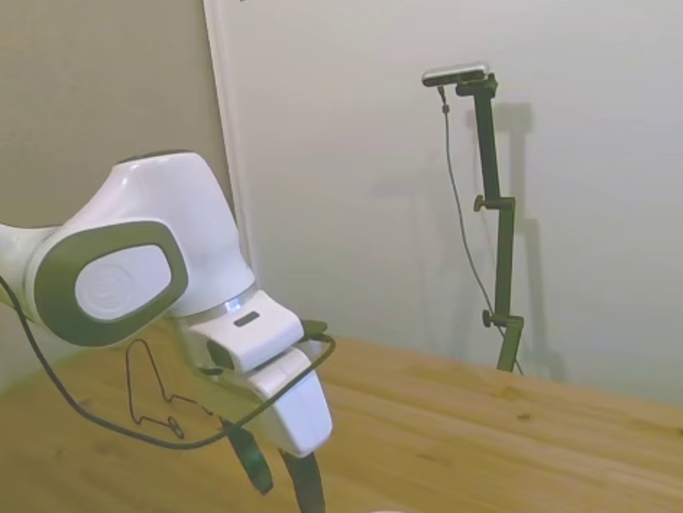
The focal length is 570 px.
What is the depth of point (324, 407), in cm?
44.0
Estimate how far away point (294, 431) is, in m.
0.425
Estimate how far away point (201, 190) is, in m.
0.453
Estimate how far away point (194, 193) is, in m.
0.448
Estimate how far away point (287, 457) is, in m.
0.473
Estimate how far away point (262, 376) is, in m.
0.426
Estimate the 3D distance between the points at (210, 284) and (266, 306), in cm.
5.0
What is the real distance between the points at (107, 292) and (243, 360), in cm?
11.0
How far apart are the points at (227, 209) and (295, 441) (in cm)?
19.1
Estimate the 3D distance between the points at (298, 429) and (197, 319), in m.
0.117
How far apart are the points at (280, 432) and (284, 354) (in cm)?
6.2
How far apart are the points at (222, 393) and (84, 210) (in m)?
0.208
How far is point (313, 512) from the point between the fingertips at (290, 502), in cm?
5.2
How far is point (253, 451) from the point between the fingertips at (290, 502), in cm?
5.8
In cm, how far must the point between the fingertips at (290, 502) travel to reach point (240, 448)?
6.8
